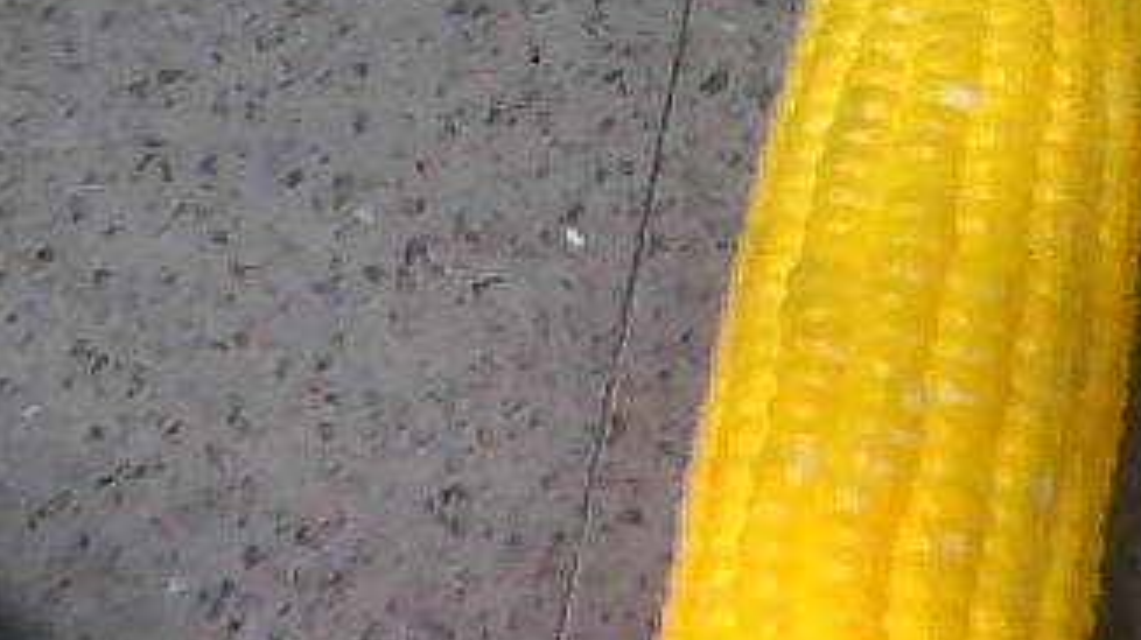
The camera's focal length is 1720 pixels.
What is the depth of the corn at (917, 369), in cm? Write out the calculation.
Actual span ≈ 4.8 cm
Edges: (718, 339), (1126, 401)
Span in the image = √((1126 - 718)² + (401 - 339)²) = 413 px
Distance = focal length · actual span / span in the image = 1720 · 4.8 / 413 = 20.0 cm
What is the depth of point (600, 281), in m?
0.24
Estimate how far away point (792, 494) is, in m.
0.18
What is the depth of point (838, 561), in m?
0.18
